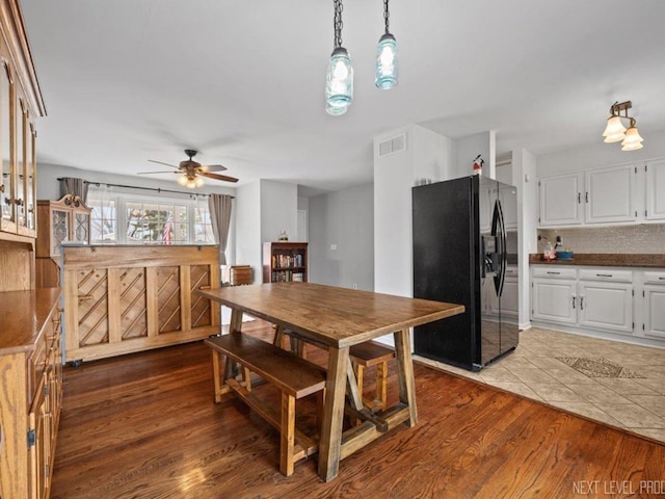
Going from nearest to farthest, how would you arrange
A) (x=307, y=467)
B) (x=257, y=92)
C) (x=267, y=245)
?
(x=307, y=467)
(x=257, y=92)
(x=267, y=245)

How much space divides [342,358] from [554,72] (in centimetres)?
259

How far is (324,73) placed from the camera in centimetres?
237

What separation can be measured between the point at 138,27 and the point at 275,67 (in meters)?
0.85

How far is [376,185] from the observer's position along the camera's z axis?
3.80 m

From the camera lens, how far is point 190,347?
11.7 ft

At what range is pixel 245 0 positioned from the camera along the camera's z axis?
5.42 feet

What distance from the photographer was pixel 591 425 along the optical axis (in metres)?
2.01

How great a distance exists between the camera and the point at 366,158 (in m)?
4.65

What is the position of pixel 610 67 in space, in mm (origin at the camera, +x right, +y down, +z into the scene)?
(2029, -1331, 2281)

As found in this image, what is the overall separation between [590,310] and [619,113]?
7.43 feet

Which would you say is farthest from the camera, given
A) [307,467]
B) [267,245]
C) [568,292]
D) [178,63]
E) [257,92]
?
[267,245]

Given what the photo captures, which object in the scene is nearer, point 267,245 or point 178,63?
point 178,63

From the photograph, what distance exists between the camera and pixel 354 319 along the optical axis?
1.56 m

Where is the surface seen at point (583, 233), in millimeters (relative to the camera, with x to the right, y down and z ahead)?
(3468, -223, 4320)

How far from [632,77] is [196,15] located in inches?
124

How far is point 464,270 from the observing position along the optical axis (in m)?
2.90

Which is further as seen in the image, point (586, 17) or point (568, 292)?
point (568, 292)

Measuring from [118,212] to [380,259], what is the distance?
15.1ft

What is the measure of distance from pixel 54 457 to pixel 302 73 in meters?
2.86

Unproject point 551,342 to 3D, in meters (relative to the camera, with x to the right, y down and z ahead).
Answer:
(2.58, 1.10, 3.69)

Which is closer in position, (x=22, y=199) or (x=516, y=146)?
(x=22, y=199)

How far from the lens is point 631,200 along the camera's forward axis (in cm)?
373
